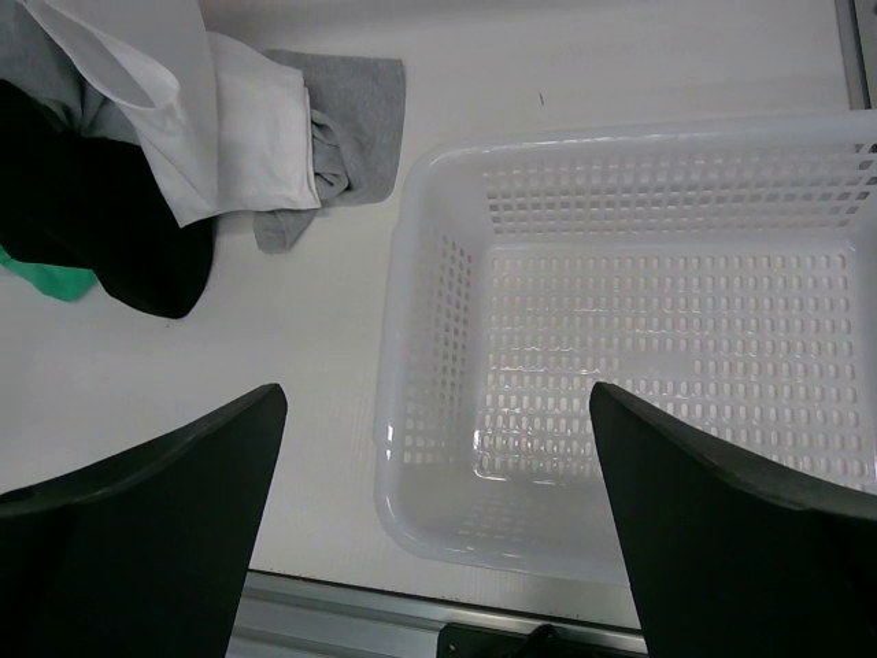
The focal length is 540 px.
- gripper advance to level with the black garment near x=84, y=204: 10.7 inches
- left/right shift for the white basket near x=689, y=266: Right: 7.4 inches
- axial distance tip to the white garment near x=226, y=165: 13.0 inches
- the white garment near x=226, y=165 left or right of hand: Left
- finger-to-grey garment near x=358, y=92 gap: 17.3 inches
